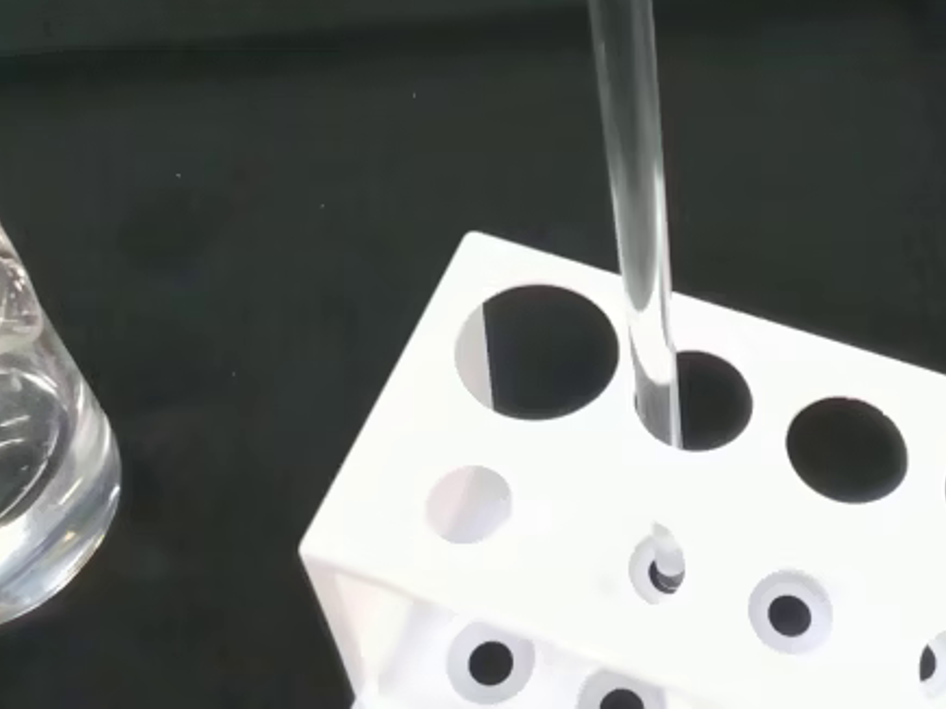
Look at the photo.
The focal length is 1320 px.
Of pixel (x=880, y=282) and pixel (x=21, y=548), pixel (x=880, y=282) is lower.
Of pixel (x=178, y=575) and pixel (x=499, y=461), pixel (x=178, y=575) is lower.
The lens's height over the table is 11.8 inches.
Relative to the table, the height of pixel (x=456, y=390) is 3.4 inches.
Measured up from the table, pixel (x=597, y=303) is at 3.4 inches.
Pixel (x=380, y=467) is 3.4 inches above the table.
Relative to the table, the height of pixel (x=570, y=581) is 3.4 inches.
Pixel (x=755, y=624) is 3.3 inches above the table.
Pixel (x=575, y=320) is 3.2 inches above the table.
